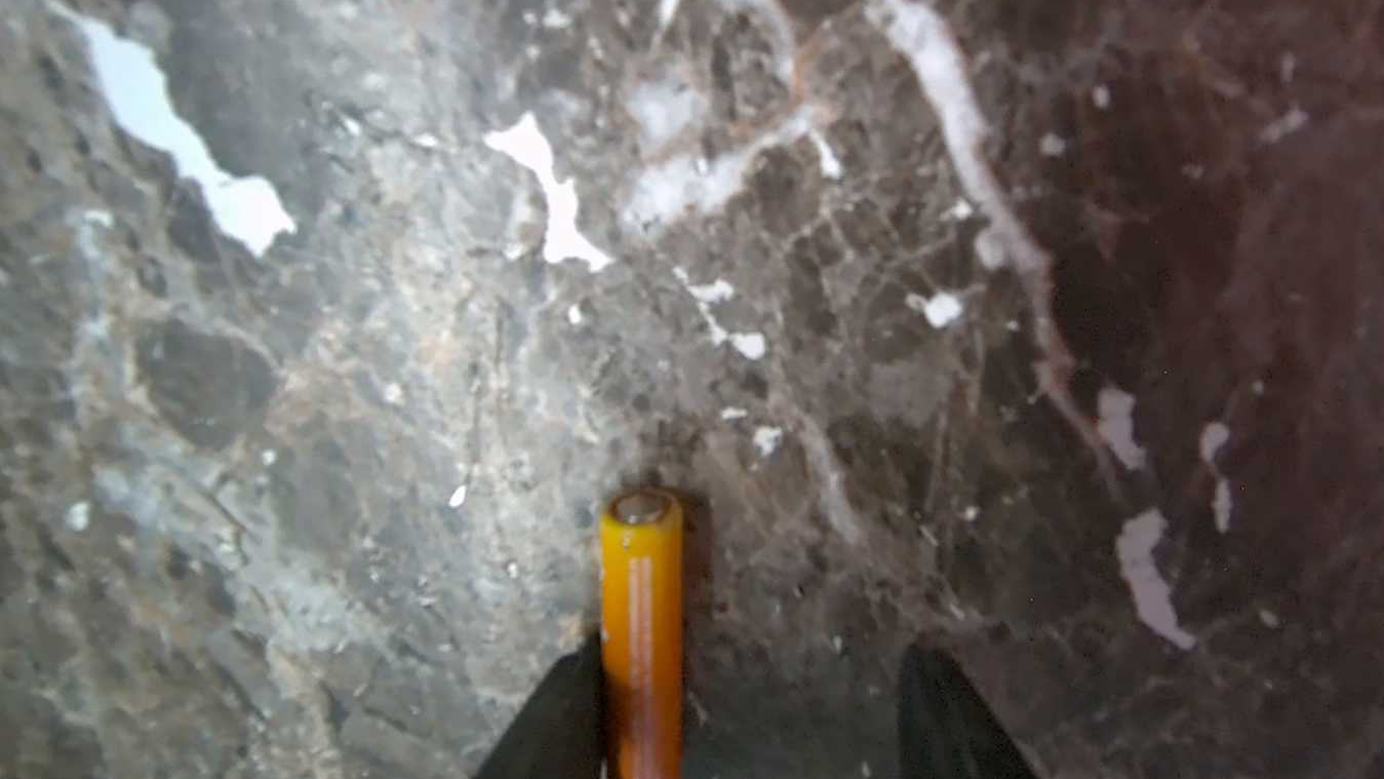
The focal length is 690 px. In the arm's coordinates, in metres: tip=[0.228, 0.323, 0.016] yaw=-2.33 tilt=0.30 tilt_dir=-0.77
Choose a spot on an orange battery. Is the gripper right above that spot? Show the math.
Orange battery: pixel (642, 521)
Going straight down, the gripper lands at: (739, 674)
Error right in the image ≈ -0.011 m
Error up in the image ≈ 0.026 m
Image right, in the arm's axes = (cos(yaw), sin(yaw)) = (cos(-2.33), sin(-2.33)) = (-0.688, -0.725)
Image up, in the arm's axes = (-sin(yaw), cos(yaw)) = (0.725, -0.688)
Move = error right × image right + error up × image up = -0.011 × (-0.688, -0.725) + 0.026 × (0.725, -0.688) = (0.026, -0.010) m
Target = tip + move = (0.228, 0.323) + (0.026, -0.010) = (0.254, 0.313) m
Distance to move = √(0.026² + (-0.010)²) = 0.028 m
Lined up (within 0.02 m)? 0.028 ≥ 0.02, so no
